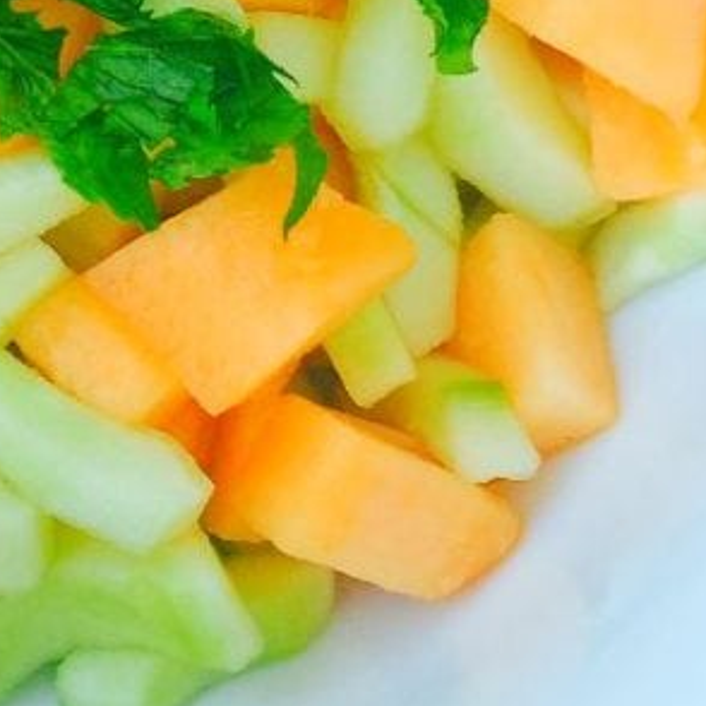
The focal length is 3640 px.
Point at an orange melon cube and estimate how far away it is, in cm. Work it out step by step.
Location: (248, 282)
Edge pixels: (123, 320), (404, 231)
Span in the image = √((404 − 123)² + (320 − 231)²) = 295 px
True span ≈ 2.7 cm
Distance from the camera = focal length × true span ÷ span in the image = 3640 × 2.7 ÷ 295 = 33.3 cm
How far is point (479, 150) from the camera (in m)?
0.344
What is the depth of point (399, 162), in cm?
34.4
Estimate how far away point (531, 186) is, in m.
0.344
